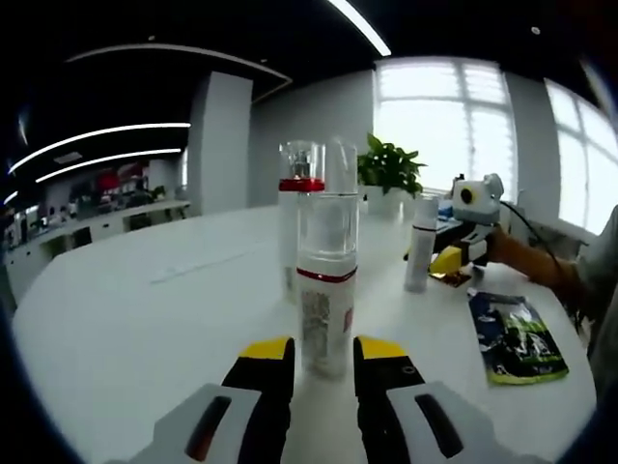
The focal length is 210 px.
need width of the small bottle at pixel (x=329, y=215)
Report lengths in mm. 28
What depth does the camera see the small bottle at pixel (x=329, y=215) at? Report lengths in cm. 9.1
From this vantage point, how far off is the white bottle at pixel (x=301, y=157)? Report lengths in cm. 18.2
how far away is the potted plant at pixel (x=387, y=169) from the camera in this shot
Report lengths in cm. 82.2
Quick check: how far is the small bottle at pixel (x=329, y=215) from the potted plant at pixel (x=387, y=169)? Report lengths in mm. 849
